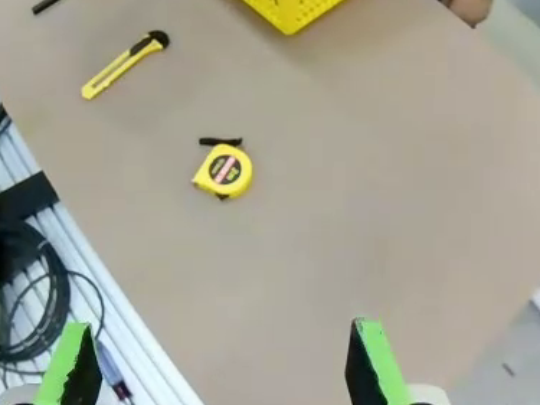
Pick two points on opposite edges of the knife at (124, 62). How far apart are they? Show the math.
Actual span ≈ 14.9 cm
Edges: (81, 93), (166, 34)
Span in pixels = sqrt((166 - 81)^2 + (93 - 34)^2) = 103 px
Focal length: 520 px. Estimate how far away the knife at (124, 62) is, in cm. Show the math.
Distance = focal length * actual span / span in pixels = 520 * 14.9 / 103 = 75.2 cm
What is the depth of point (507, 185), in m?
0.545
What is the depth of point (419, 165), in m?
0.584
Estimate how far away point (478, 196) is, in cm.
55.1
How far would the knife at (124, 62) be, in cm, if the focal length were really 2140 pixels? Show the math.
Distance = focal length * actual span / span in pixels = 2140 * 14.9 / 103 = 309.6 cm
